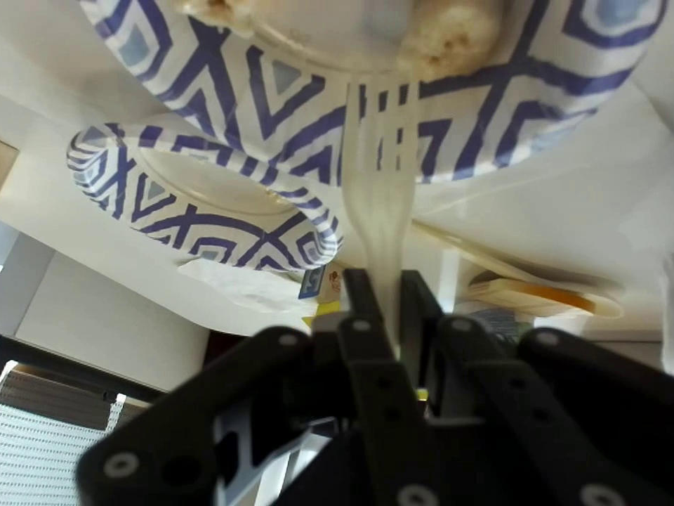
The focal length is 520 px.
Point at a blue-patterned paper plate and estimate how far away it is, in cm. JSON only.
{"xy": [281, 239], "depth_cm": 32.2}
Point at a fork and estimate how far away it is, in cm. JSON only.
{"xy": [378, 157], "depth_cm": 17.4}
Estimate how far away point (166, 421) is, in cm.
9.3
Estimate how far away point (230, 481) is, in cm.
9.8
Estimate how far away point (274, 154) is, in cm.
19.9
